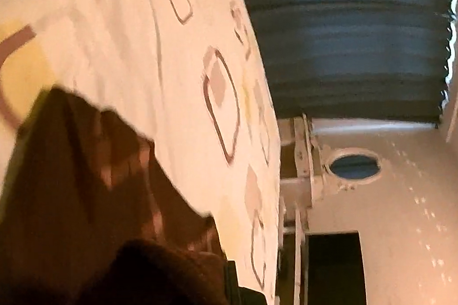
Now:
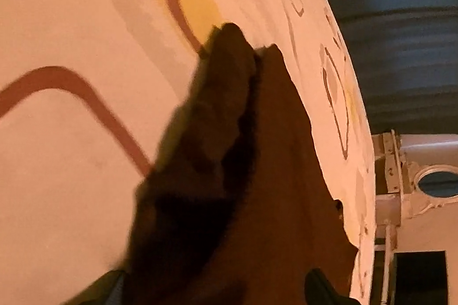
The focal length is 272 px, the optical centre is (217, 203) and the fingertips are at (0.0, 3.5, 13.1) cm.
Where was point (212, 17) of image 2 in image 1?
[40, 79]
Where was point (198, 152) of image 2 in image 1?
[8, 261]
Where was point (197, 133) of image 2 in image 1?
[7, 238]
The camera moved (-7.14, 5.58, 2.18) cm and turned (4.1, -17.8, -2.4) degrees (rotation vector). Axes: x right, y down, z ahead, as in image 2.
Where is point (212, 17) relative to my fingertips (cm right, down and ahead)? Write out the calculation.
Same point in image 1: (40, 79)
Lens distortion: too large to triangulate
Depth by eye ≈ 16.6 cm
Right of the camera ≈ -0.4 cm
Down from the camera ≈ -13.8 cm
From the fingertips = (right, down, depth) - fingertips = (-0.4, -13.8, 16.6) - (0.0, 3.5, 13.1) = (-0.4, -17.3, 3.5) cm
Between the fingers? no
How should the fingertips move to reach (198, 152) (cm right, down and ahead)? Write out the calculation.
Same point in image 1: (8, 261)
Lens distortion: noticeable, but triangulation still works here
Corrected for the turn = (8, 261) rotated by (-4.1, 17.8, 2.4) degrees = (115, 265)
Shift in y = 265 - 152 = 113 px
Pixels from centre = 265 - 203 = 62 px
Depth = (focal length × move down - pixels from centre × move ahead) / shift = (272 × 5.58 - 62 × 2.18) / 113 = (1517.76 - 135.16) / 113 = 1382.6 / 113 = 12.2 cm
Right of the camera = (x - centre x) × depth / focal length = (198 - 217) × 12.2 / 272 = -0.9 cm
Down from the camera = (y - centre y) × depth / focal length = (152 - 203) × 12.2 / 272 = -2.3 cm
From the fingertips = (right, down, depth) - fingertips = (-0.9, -2.3, 12.2) - (0.0, 3.5, 13.1) = (-0.9, -5.8, -0.9) cm
Between the fingers? no
